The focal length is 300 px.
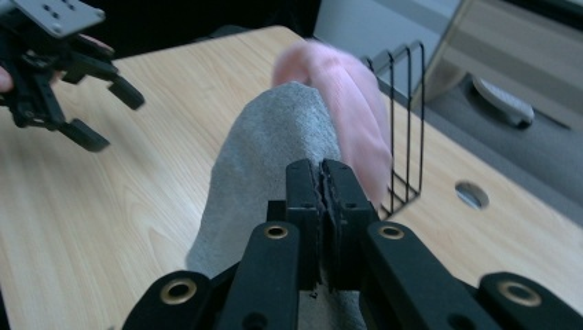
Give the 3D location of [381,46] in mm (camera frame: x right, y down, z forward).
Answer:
(467, -611, 1532)

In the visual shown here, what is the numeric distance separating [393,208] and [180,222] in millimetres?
268

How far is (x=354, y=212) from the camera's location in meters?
0.07

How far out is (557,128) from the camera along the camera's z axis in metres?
1.66

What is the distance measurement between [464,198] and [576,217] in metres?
1.24

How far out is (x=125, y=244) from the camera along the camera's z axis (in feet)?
1.02

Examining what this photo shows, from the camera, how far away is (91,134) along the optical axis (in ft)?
1.01

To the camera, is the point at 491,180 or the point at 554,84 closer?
the point at 491,180

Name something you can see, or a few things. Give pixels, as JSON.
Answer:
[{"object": "grey cap", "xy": [275, 150]}]

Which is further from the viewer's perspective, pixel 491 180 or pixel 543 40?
pixel 543 40

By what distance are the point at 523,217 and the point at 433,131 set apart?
0.19m

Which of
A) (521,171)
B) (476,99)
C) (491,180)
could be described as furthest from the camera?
(476,99)

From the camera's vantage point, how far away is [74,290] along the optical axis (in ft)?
0.91

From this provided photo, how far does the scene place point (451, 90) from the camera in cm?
178.2

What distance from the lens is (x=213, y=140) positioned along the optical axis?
0.43m

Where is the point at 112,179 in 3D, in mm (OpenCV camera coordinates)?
(-218, 18, 362)

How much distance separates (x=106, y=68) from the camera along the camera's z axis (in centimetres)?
32.8

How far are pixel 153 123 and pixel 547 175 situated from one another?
169.4 centimetres
